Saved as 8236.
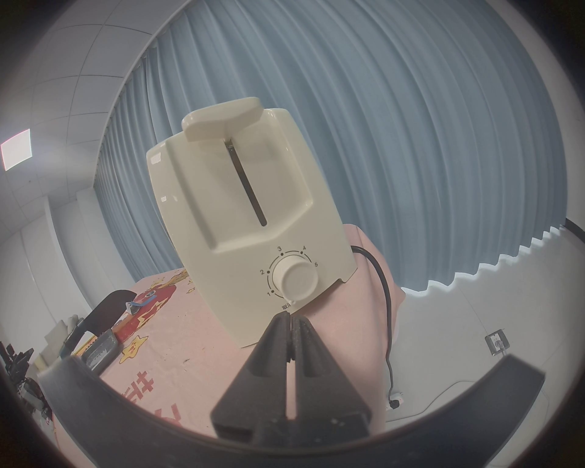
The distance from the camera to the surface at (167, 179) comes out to 3.0in.
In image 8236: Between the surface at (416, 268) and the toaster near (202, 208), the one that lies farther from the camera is the surface at (416, 268).
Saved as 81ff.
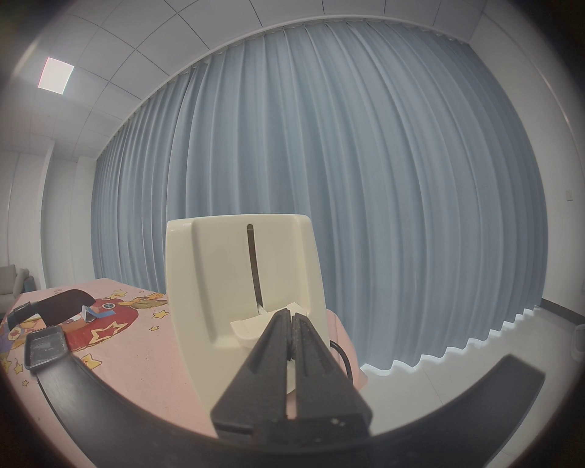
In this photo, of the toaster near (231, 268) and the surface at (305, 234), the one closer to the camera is the toaster near (231, 268).
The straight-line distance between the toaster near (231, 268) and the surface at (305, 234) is 2.4in.
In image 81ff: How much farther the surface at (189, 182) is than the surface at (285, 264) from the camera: 30.9in.
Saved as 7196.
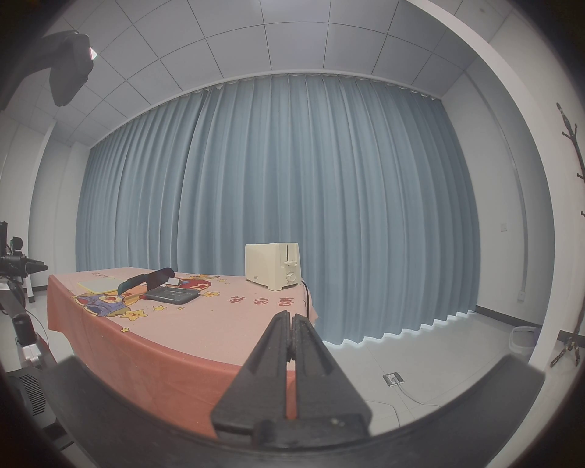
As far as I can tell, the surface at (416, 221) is 45.7in from the camera.
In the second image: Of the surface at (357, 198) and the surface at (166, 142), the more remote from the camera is the surface at (166, 142).
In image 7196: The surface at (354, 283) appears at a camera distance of 47.0in.
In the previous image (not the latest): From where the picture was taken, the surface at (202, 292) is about 3.5in away.
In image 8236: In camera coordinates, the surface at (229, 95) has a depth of 24.8in.
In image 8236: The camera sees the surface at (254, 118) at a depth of 3.3in.
